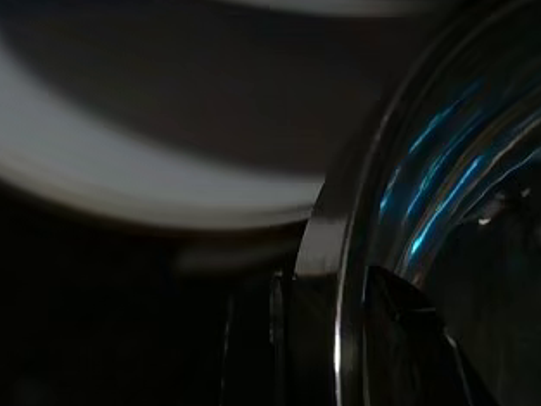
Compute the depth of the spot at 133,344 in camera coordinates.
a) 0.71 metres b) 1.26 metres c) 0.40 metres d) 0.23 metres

d

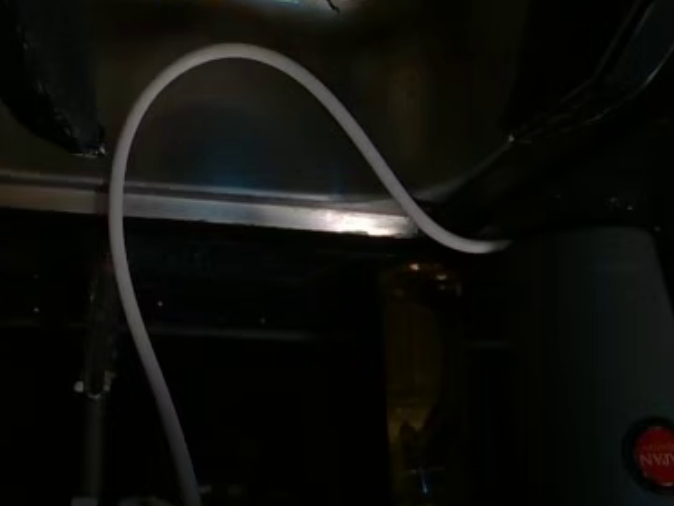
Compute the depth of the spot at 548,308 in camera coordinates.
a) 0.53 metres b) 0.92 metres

a

